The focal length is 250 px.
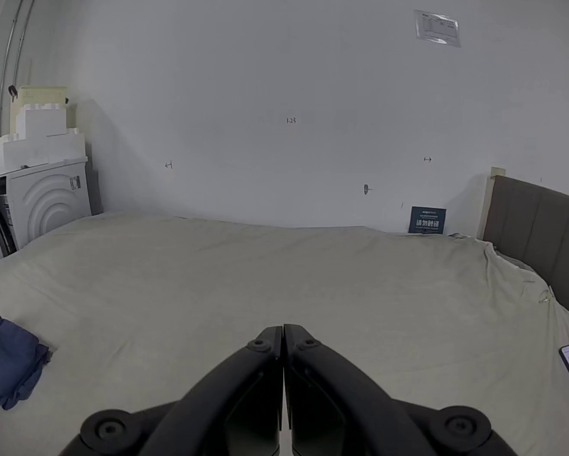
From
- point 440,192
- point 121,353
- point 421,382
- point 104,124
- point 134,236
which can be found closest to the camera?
point 421,382

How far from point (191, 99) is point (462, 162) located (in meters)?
1.320

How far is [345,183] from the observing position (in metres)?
1.046

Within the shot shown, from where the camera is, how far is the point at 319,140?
3.311ft

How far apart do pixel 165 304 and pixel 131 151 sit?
3.630ft

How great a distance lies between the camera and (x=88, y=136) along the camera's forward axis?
123.6 cm

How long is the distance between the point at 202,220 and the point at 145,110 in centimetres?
70.9

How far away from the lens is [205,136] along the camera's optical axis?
3.601 ft

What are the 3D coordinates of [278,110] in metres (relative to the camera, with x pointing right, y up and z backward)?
(-0.028, 0.513, -1.000)

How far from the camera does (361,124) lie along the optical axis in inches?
37.54

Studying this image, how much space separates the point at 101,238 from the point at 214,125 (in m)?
0.720

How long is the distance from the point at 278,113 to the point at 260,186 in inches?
13.47

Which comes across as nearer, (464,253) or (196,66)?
(464,253)

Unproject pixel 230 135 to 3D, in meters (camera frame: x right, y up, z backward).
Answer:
(-0.251, 0.426, -1.075)

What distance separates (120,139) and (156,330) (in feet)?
4.189

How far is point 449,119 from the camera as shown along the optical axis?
0.859 m

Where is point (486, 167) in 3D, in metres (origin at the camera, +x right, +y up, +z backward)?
(0.947, 0.279, -0.876)

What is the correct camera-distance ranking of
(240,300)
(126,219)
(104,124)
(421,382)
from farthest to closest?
(104,124) > (126,219) > (240,300) > (421,382)

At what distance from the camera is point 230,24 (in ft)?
2.929

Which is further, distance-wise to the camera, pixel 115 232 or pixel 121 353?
pixel 115 232

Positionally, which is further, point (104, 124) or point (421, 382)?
point (104, 124)

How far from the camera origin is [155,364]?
35.1 centimetres

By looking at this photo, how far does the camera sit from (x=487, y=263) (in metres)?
0.637
